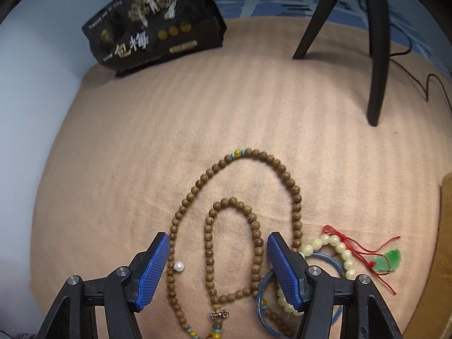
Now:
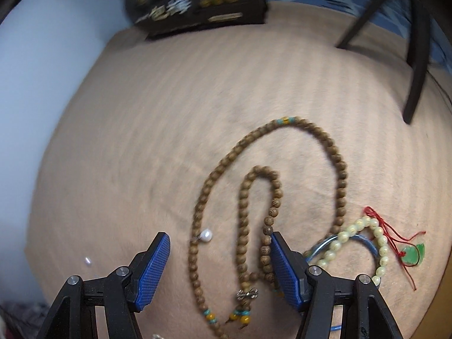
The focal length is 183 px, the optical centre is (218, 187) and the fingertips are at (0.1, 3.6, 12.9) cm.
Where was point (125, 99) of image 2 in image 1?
[102, 141]
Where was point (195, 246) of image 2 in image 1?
[172, 276]
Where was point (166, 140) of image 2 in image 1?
[138, 182]
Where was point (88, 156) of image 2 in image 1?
[77, 198]
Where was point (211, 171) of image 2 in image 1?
[176, 210]
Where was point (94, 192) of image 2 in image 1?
[86, 232]
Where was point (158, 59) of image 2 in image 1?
[127, 98]
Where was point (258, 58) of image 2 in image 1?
[214, 88]
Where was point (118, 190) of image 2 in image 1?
[105, 230]
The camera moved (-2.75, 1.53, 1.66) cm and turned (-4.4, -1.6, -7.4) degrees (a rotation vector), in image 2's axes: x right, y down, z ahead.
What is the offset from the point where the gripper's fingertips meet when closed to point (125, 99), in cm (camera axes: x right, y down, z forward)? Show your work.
In image 1: (102, 141)
Lens distortion: too large to triangulate
Depth by eye: about 19.7 cm
Right of the camera: about -12.3 cm
Down from the camera: about -11.6 cm
From the fingertips = (right, down, depth) - fingertips = (-12.3, -11.6, 19.7) - (0.1, 3.6, 12.9) = (-12.4, -15.2, 6.8) cm
Would closing now pinch that exact spot? no
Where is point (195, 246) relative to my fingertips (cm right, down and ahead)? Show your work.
In image 1: (172, 276)
Lens distortion: too large to triangulate
Depth by eye: about 12.8 cm
Right of the camera: about -1.7 cm
Down from the camera: about 4.3 cm
From the fingertips = (right, down, depth) - fingertips = (-1.7, 4.3, 12.8) - (0.1, 3.6, 12.9) = (-1.8, 0.7, -0.1) cm
Would closing now pinch that exact spot? yes
